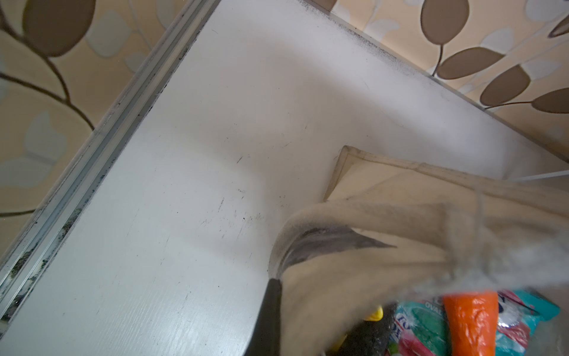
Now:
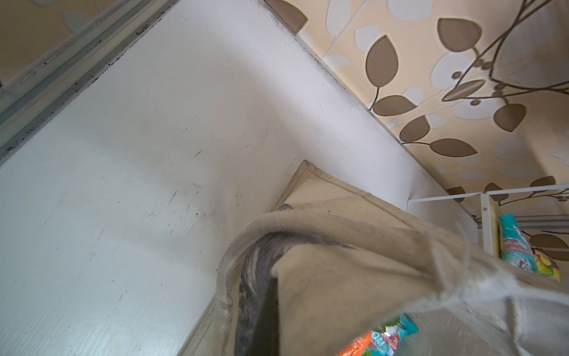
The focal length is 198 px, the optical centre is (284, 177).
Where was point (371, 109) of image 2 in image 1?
[434, 75]
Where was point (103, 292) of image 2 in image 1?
[173, 292]
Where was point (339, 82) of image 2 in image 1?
[387, 52]
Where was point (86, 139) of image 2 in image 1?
[149, 161]
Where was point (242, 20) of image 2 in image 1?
[270, 16]
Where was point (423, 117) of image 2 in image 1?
[517, 67]
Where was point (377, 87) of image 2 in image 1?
[440, 45]
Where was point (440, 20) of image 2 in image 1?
out of view
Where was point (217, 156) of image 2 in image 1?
[258, 159]
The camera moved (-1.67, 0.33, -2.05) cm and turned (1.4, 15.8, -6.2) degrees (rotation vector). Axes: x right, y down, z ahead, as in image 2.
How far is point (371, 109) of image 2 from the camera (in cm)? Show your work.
In image 1: (434, 75)
Lens distortion: small, but non-square pixels can throw off triangulation
Depth ≈ 57.6 cm
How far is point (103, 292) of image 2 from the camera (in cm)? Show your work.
In image 1: (173, 292)
Lens distortion: small, but non-square pixels can throw off triangulation
Depth ≈ 21.9 cm
